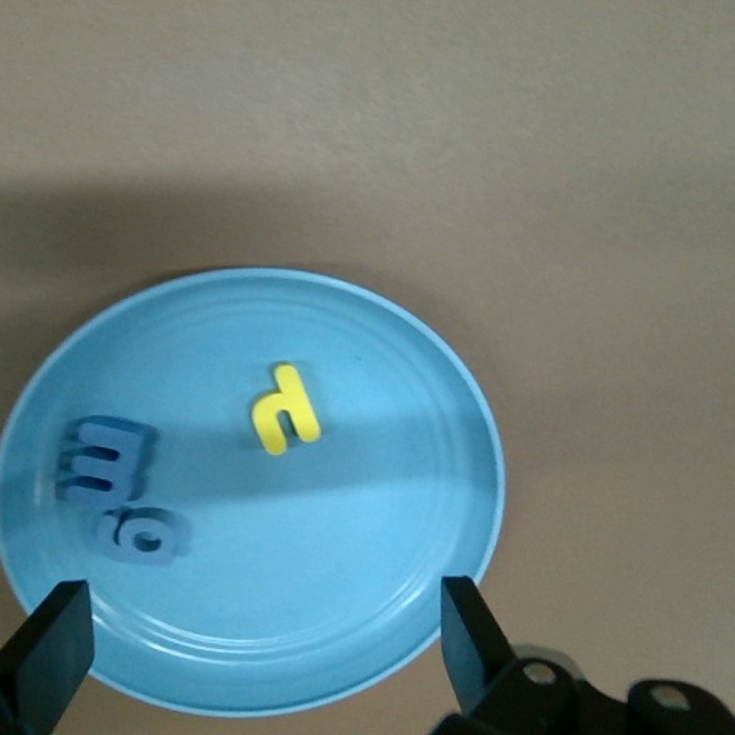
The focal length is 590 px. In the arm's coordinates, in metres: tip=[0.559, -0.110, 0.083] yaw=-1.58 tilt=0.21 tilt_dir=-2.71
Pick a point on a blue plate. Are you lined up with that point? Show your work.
Blue plate: at (291, 596)
Going straight down, the gripper lands at: (258, 451)
Error right in the image ≈ 0.013 m
Error up in the image ≈ -0.073 m
Image right, in the arm's axes = (cos(yaw), sin(yaw)) = (cos(-1.58), sin(-1.58)) = (-0.009, -1.000)
Image up, in the arm's axes = (-sin(yaw), cos(yaw)) = (1.000, -0.009)
Move = error right × image right + error up × image up = 0.013 × (-0.009, -1.000) + (-0.073) × (1.000, -0.009) = (-0.073, -0.012) m
Target = tip + move = (0.559, -0.110) + (-0.073, -0.012) = (0.486, -0.122) m
Distance to move = √((-0.073)² + (-0.012)²) = 0.074 m
Lined up (within 0.02 m)? 0.074 ≥ 0.02, so no
